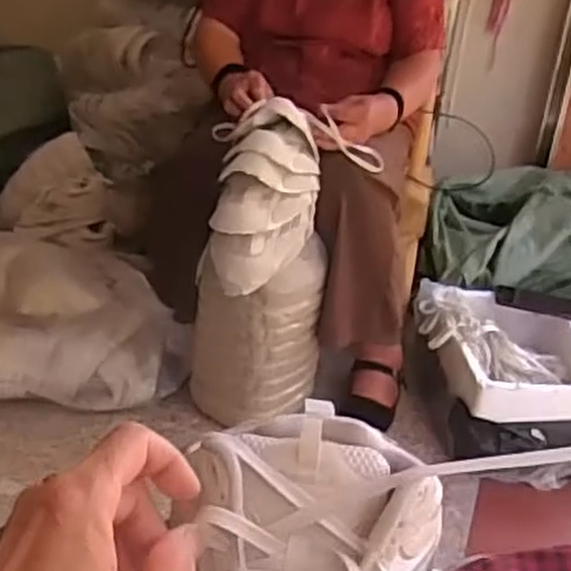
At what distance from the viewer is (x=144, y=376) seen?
1305 mm

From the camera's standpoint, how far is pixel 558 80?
186.0 cm

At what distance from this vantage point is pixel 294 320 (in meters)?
1.202

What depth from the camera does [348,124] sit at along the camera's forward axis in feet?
3.966

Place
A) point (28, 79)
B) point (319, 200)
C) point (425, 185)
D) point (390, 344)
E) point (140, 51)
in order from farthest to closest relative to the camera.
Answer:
1. point (28, 79)
2. point (140, 51)
3. point (425, 185)
4. point (390, 344)
5. point (319, 200)

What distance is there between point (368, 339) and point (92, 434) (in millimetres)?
484

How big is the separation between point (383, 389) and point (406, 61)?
0.575 meters

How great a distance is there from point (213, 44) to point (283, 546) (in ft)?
3.724

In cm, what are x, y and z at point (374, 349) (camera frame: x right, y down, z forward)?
(15.1, 10.8, 134.9)

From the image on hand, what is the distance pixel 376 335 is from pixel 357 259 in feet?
0.506

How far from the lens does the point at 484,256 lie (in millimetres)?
1552

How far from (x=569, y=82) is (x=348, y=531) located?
70.01 inches

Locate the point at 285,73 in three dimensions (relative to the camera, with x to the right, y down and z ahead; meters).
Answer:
(0.000, -0.376, 1.385)

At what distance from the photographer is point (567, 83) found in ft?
6.116

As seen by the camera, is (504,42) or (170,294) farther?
(504,42)

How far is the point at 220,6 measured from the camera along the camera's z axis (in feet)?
4.487

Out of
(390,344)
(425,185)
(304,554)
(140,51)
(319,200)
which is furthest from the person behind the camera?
(140,51)

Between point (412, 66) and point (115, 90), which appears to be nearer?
point (412, 66)

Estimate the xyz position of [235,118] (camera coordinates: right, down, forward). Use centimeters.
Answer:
(-7.7, -26.0, 122.1)

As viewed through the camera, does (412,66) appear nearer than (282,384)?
No

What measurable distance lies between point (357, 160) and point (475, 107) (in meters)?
0.943

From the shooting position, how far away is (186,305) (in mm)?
1271

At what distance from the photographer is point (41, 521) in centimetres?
30.3
